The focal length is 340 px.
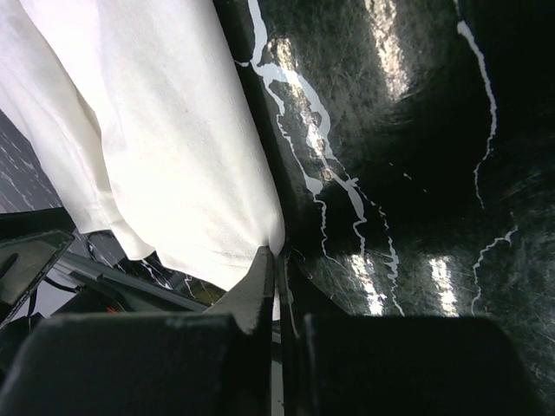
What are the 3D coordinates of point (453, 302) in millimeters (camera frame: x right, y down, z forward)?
(57, 30, 111)

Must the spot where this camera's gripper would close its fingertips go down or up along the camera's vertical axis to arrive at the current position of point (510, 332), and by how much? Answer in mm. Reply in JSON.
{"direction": "down", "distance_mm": 18}

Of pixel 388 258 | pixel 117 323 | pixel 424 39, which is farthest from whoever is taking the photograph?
pixel 388 258

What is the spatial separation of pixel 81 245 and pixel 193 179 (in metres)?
0.34

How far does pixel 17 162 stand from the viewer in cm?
34.8

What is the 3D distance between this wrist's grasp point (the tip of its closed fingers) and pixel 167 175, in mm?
60

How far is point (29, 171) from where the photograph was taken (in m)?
0.34

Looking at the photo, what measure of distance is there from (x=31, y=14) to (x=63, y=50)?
0.02 m

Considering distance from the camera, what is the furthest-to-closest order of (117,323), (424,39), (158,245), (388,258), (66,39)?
(158,245)
(66,39)
(388,258)
(424,39)
(117,323)

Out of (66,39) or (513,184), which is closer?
(513,184)

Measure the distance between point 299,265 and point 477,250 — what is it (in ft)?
0.25

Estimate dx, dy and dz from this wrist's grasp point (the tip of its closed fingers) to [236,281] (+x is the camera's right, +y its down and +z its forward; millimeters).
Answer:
(-21, 16, 25)

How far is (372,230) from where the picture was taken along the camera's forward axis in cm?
11.3

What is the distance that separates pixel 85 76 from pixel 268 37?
103 millimetres

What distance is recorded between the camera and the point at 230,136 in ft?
0.38

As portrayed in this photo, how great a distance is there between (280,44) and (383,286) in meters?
0.09

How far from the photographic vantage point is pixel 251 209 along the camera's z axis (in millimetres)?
132

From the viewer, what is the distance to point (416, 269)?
11.1 centimetres

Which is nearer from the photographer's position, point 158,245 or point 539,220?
point 539,220

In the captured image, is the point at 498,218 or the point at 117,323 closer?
the point at 117,323

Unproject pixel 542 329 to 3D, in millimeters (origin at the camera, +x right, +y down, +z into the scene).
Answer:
(75, 34, 97)

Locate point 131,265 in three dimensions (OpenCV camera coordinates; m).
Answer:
(-0.144, 0.052, 0.324)

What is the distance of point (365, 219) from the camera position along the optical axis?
0.366ft

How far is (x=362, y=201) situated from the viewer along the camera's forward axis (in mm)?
108

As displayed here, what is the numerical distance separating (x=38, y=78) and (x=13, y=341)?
392 millimetres

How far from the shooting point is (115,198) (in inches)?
7.32

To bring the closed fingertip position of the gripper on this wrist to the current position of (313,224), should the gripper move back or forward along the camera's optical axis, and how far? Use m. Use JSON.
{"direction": "back", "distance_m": 0.020}
